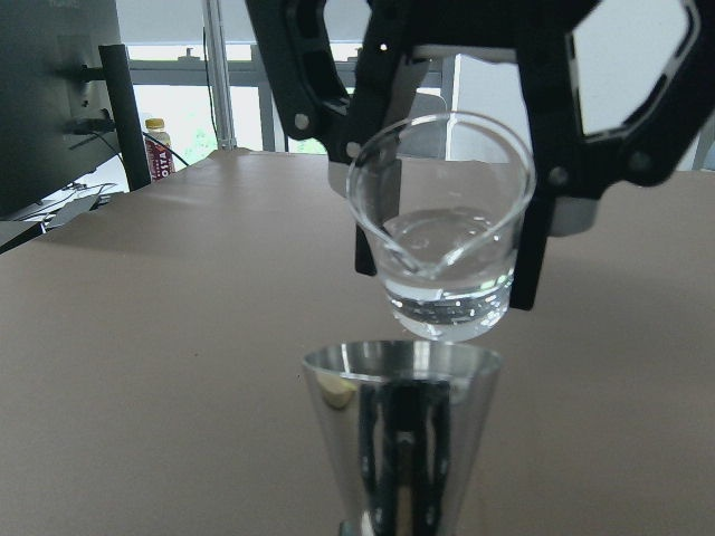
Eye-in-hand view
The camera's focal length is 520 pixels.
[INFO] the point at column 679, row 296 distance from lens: 54cm.
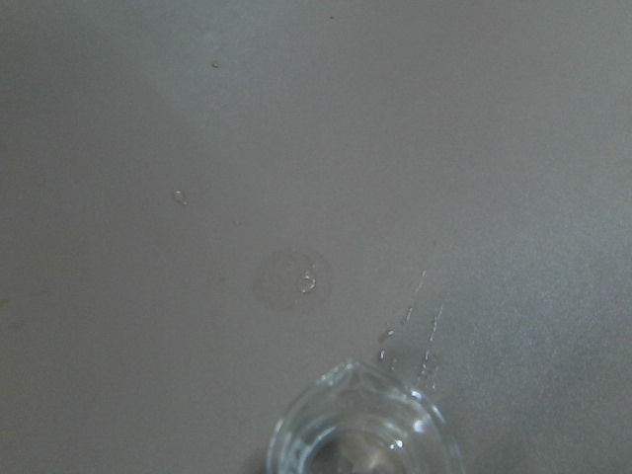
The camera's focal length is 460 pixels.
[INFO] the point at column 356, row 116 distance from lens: 28cm.
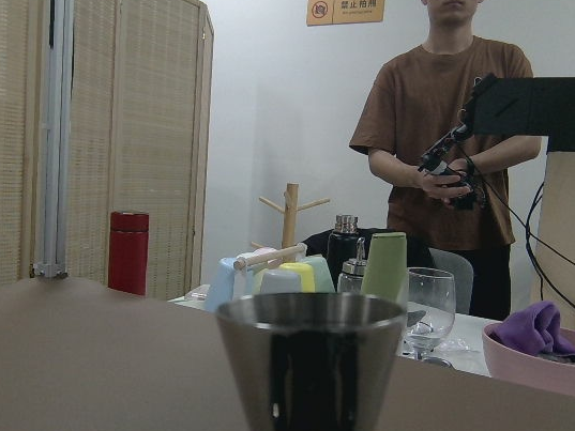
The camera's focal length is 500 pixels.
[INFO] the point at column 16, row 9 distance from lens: 122cm.
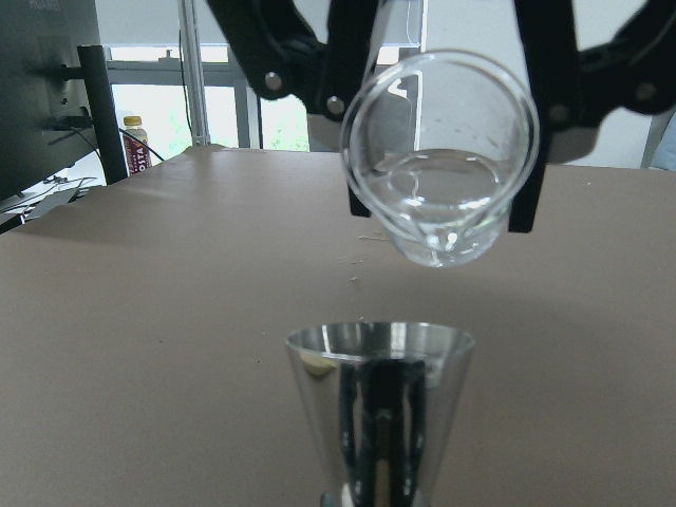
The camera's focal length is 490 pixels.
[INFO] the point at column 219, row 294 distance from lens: 52cm.
